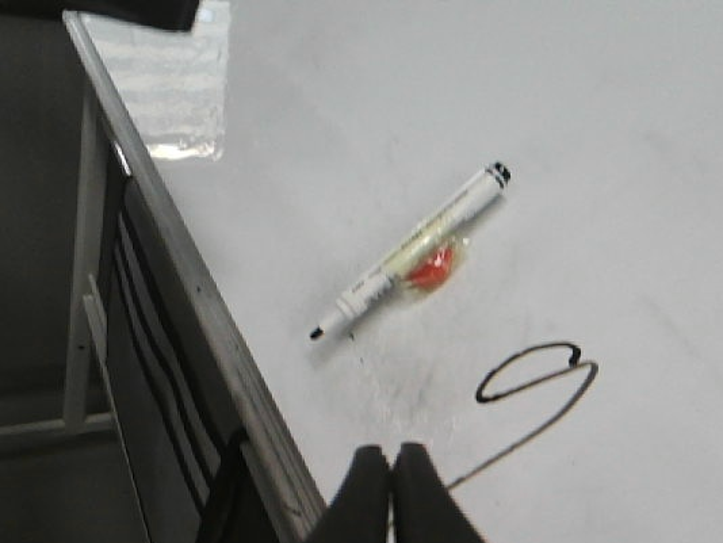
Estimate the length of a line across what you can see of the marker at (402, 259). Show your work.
Physical size ~ 13.6 cm
Edge pixels: (314, 339), (505, 168)
Size in the image = sqrt((505 - 314)**2 + (339 - 168)**2) = 256 px
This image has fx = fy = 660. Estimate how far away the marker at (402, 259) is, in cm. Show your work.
Depth = focal length * physical size / size in the image = 660 * 13.6 / 256 = 35.1 cm
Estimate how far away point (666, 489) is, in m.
0.265
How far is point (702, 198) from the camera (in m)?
0.316
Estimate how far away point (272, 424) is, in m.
0.355
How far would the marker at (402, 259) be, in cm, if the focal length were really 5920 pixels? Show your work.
Depth = focal length * physical size / size in the image = 5920 * 13.6 / 256 = 314.5 cm
